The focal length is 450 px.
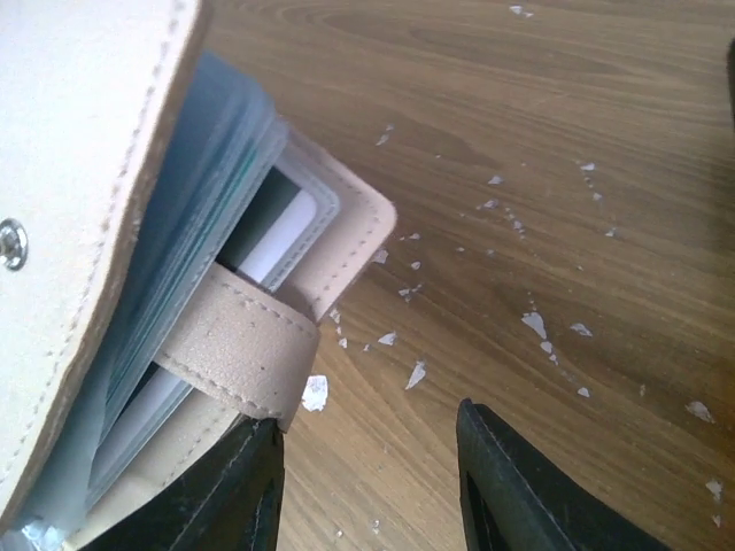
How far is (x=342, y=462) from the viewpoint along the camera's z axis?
208mm

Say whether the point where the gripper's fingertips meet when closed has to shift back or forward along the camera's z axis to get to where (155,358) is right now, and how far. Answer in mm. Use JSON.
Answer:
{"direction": "back", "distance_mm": 20}

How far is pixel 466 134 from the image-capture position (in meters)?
0.264

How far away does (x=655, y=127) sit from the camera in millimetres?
218

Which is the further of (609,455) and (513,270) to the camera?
(513,270)

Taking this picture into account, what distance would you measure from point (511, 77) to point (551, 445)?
8.27 inches

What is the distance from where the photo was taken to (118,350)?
0.246 ft

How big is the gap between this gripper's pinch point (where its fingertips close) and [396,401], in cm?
11.8

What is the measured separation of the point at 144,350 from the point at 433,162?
0.719ft

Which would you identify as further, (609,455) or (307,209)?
(609,455)

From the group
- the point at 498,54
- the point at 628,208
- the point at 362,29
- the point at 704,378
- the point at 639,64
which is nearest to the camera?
the point at 704,378

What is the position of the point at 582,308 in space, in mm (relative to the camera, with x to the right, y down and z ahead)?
(93, 13, 195)

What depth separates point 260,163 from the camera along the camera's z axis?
0.234ft

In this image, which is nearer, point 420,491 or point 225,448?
point 225,448

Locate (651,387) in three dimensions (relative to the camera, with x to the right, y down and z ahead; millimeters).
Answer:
(109, 43, 172)

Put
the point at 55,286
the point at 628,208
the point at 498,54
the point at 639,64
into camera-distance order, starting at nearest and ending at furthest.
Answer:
the point at 55,286 → the point at 628,208 → the point at 639,64 → the point at 498,54

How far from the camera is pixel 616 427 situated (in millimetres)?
171

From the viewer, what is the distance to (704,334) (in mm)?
172

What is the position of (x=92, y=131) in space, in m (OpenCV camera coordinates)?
(-0.041, -0.021, 0.065)

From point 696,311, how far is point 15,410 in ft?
0.707

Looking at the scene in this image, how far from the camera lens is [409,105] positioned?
29.4cm

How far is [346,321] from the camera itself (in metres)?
0.241

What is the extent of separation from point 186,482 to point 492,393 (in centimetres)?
15.5

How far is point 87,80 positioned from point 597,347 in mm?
191

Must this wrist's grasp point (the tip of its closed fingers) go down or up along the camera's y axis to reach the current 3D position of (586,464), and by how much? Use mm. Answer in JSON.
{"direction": "down", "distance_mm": 38}

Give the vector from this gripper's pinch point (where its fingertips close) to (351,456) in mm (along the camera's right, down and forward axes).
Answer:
(-9, 50, 112)

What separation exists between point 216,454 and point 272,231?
38 mm
